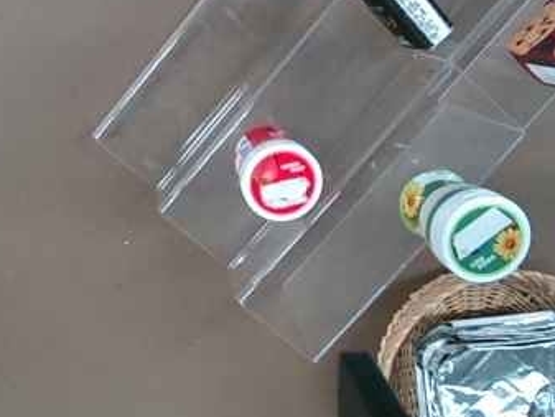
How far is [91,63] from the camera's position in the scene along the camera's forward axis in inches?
22.45

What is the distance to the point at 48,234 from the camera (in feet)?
1.999

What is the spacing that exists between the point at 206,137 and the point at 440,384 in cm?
31.2

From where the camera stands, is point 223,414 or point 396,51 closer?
point 396,51

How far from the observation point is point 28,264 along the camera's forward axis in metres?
0.615

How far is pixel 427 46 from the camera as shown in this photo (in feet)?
1.494

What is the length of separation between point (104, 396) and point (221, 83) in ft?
1.095

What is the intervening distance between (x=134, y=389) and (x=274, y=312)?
16.9 cm

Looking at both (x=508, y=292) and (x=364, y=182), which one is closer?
(x=364, y=182)

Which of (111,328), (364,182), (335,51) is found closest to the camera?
(364,182)

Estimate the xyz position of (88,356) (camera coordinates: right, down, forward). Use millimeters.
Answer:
(-187, 146, 649)

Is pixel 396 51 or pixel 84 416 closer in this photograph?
pixel 396 51

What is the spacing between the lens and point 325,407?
27.74 inches

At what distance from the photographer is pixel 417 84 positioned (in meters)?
0.604

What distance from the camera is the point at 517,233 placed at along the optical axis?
0.399 m

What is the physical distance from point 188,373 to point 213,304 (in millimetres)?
77

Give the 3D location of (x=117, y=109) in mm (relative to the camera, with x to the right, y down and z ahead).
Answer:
(-145, -90, 582)

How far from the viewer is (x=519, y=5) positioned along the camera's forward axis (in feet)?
1.528

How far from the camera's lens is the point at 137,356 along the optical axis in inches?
25.88

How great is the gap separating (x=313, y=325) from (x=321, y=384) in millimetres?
154

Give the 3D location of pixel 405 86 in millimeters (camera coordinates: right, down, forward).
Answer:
(117, -113, 610)

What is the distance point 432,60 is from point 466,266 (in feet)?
0.750

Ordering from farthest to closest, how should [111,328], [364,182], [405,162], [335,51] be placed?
[111,328]
[335,51]
[364,182]
[405,162]
